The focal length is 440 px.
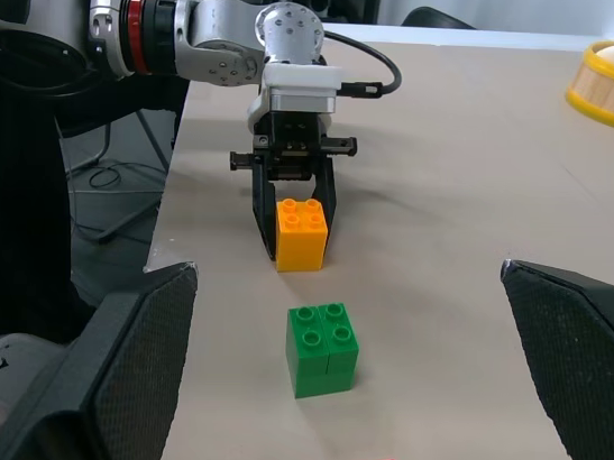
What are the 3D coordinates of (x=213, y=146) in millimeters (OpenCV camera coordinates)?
(-87, -78, 418)

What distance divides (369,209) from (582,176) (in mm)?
233

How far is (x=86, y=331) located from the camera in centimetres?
6.7

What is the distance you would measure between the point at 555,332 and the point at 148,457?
0.07m

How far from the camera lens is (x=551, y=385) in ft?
0.27

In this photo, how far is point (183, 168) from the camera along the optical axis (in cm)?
38.6

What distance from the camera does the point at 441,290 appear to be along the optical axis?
0.961ft

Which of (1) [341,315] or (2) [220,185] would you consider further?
(2) [220,185]

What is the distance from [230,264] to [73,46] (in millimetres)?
190

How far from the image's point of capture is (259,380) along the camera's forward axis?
9.23 inches

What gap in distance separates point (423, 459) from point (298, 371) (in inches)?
2.79

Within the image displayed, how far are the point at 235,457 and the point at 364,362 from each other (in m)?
0.08

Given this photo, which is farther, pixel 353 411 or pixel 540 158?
pixel 540 158

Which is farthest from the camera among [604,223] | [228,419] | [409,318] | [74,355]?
[604,223]

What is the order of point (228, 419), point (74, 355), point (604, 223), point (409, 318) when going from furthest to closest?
point (604, 223), point (409, 318), point (228, 419), point (74, 355)

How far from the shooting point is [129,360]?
2.59 inches

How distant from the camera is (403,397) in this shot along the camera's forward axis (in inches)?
9.10

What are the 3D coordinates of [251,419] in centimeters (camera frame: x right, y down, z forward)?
(-2.7, 9.3, 21.8)

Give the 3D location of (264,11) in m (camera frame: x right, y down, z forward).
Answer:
(-0.032, -0.167, 0.340)

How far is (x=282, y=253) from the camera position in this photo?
0.931 ft

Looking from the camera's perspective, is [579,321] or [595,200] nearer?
[579,321]

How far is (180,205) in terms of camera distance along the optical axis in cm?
34.6

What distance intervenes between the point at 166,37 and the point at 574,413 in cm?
34.1
